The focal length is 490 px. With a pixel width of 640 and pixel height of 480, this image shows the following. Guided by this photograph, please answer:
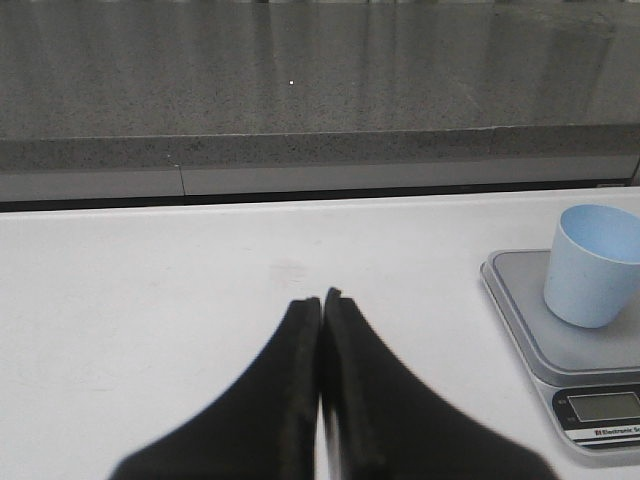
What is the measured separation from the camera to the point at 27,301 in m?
0.47

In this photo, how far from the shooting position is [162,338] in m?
0.44

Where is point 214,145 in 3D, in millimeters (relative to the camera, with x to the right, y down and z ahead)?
(-121, -82, 558)

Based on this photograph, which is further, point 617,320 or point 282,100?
point 282,100

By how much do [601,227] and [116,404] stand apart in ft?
1.37

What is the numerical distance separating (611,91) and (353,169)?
0.38m

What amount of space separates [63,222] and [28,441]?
0.910 feet

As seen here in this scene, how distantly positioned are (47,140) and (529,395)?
0.54 m

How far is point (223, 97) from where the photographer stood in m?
0.64

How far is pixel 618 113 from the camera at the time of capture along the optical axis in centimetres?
61.8

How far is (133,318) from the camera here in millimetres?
456

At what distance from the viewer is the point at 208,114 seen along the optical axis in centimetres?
59.3

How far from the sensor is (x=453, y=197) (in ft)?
2.07

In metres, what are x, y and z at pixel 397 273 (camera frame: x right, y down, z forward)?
(0.080, 0.058, 0.514)

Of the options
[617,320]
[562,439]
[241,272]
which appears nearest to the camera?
[562,439]

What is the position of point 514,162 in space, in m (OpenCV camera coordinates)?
(0.246, -0.070, 0.625)

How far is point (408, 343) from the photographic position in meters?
0.44

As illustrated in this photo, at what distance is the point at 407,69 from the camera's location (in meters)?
0.73

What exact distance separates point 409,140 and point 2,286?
1.489 feet

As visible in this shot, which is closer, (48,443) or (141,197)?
(48,443)

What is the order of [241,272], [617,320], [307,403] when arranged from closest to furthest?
[307,403], [617,320], [241,272]

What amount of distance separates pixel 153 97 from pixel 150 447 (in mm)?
628

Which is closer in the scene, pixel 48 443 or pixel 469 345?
pixel 48 443
